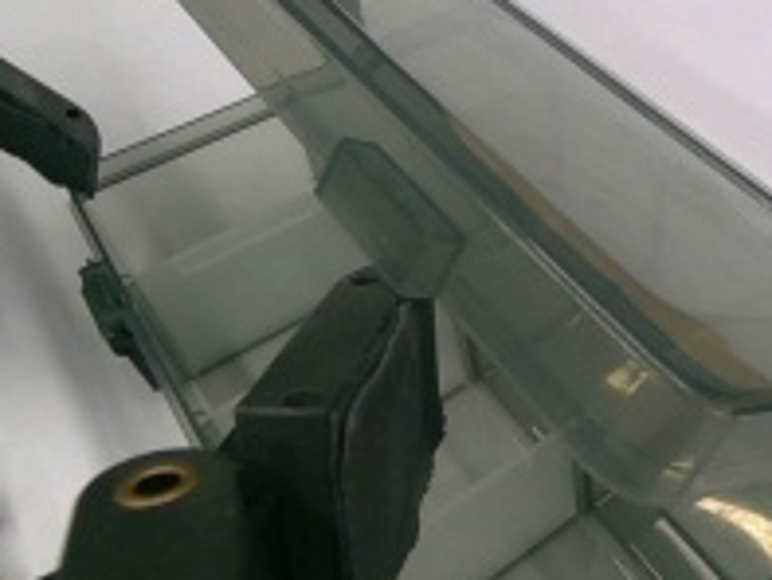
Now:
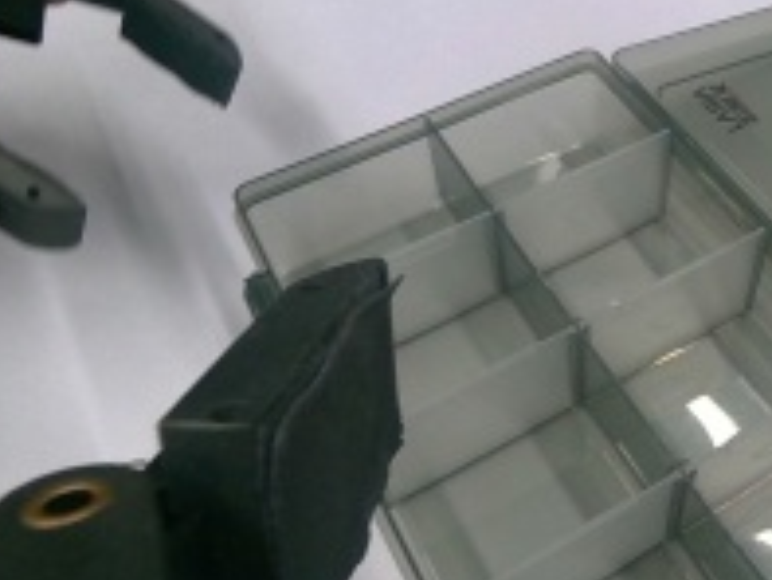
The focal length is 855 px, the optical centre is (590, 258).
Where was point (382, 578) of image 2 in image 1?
out of view
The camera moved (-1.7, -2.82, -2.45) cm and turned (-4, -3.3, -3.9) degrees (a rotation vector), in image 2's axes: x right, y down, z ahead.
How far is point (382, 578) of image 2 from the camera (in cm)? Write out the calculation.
In image 1: out of view, so can't triangulate
Depth ~ 22.9 cm
